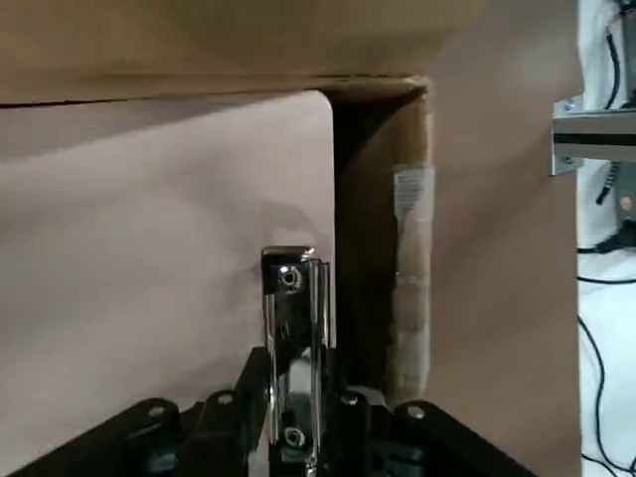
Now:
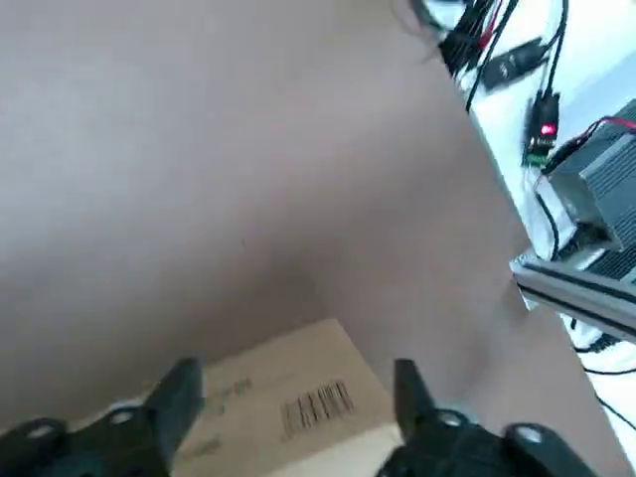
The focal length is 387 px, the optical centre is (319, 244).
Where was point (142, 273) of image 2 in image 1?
out of view
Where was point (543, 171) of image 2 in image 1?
[625, 8]
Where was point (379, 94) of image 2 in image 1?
out of view
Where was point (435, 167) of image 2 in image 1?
out of view
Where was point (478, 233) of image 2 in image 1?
[533, 51]
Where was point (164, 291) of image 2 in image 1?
out of view
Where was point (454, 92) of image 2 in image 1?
out of view
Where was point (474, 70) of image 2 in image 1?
out of view
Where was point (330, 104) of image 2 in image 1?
out of view
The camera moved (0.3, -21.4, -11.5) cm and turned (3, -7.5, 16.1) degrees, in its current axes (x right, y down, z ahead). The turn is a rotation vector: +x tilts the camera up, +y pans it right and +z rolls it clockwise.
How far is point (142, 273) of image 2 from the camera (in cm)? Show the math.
Match in image 1: out of view, so can't triangulate
Depth ~ 40.5 cm
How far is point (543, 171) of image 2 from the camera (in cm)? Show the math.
Match in image 1: (625, 8)
Lens distortion: small
Without the rotation = (625, 8) rotated by (-3, 7.5, -16.1) degrees = (618, -75)
Shift in y = -75 - 171 = -246 px
Pixels from centre = -75 - 244 = -319 px
Depth = (focal length * move down - pixels from centre * move ahead) / shift = (387 * (-21.4) - (-319) * (-11.5)) / (-246) = (-8281.8 - 3668.5) / (-246) = -11950.3 / (-246) = 48.6 cm
